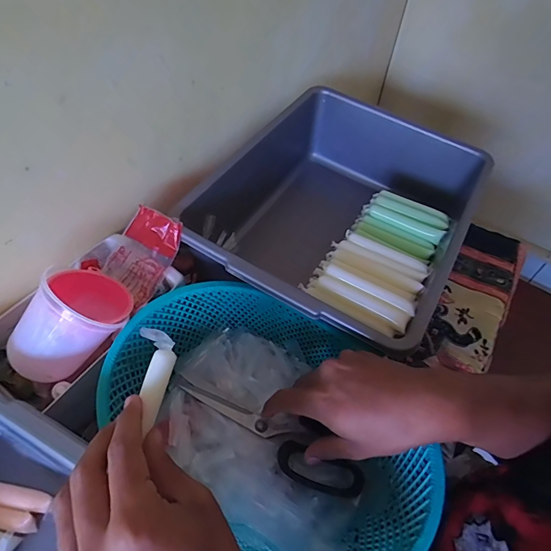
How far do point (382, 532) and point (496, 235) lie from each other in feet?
1.62

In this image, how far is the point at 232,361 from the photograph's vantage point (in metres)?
0.43

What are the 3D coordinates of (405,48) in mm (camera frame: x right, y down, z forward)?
(292, -510, 867)

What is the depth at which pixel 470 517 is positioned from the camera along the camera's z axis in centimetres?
35.4

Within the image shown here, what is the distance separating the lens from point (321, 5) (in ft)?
2.36

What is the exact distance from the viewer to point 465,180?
0.59m

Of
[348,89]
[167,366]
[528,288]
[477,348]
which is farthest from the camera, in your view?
[528,288]

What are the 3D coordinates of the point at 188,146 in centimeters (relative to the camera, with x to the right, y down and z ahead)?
(-11.4, -16.8, 50.4)

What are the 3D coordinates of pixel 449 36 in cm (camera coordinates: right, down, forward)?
(33.0, -45.3, 73.4)

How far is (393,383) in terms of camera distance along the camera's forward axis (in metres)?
0.31

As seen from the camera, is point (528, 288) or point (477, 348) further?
point (528, 288)

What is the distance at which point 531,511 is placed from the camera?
12.00 inches

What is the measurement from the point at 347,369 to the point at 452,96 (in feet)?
2.64

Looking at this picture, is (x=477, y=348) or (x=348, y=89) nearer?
(x=477, y=348)

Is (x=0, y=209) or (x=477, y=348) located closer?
(x=0, y=209)

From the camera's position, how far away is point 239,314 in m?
0.44

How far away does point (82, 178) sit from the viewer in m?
0.40

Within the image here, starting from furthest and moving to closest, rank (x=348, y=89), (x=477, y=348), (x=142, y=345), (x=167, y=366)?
(x=348, y=89), (x=477, y=348), (x=142, y=345), (x=167, y=366)

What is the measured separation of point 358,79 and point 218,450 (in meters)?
0.83

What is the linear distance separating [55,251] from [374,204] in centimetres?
39.7

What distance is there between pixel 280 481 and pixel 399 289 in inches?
9.39

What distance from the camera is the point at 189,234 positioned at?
0.42 metres

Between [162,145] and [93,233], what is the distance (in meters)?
0.13
